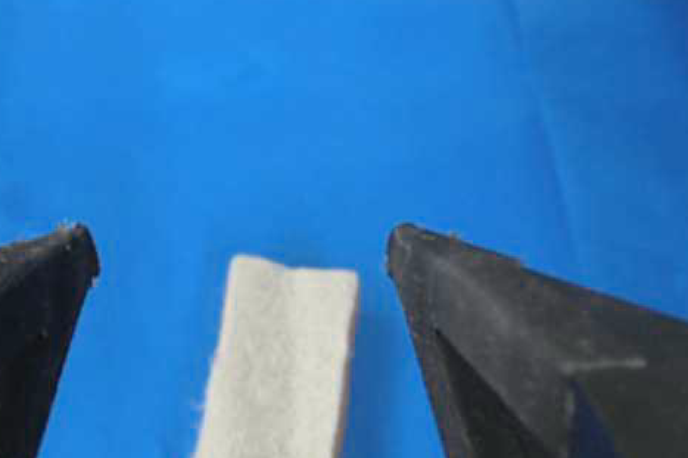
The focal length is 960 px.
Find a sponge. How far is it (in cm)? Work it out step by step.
Position in the image: (276, 392)
Opposite edges: (206, 387), (345, 404)
Size in pixels = √((345 - 206)² + (404 - 387)²) = 140 px
Real size ≈ 5.4 cm
Distance from the camera = focal length · real size / size in pixels = 960 · 5.4 / 140 = 37.0 cm
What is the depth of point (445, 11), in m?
0.513
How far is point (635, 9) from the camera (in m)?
0.515
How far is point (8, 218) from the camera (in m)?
0.443
